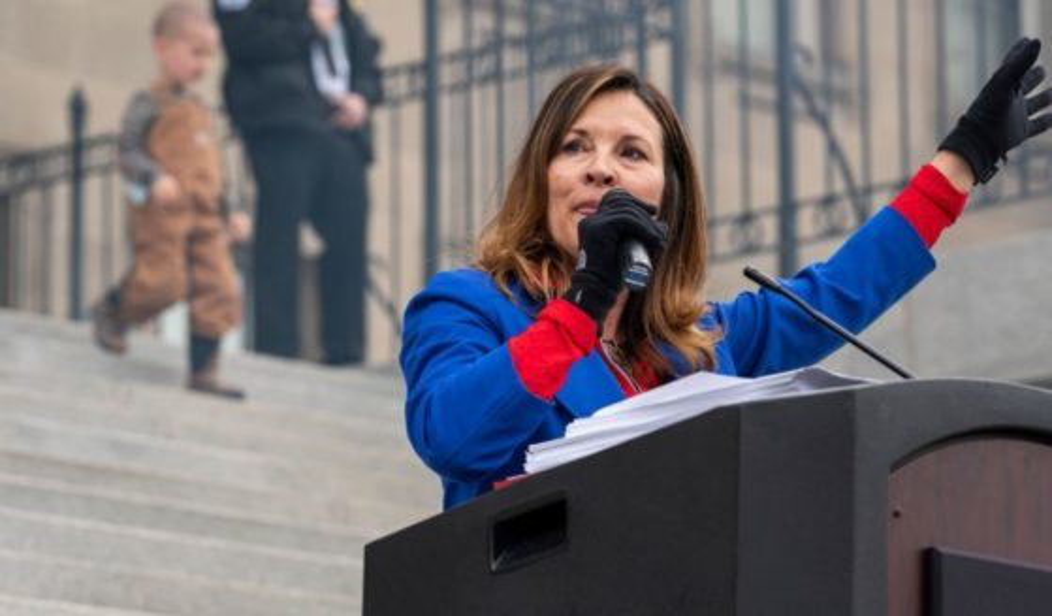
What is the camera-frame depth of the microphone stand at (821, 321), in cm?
514.4
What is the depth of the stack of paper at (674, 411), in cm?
464.0
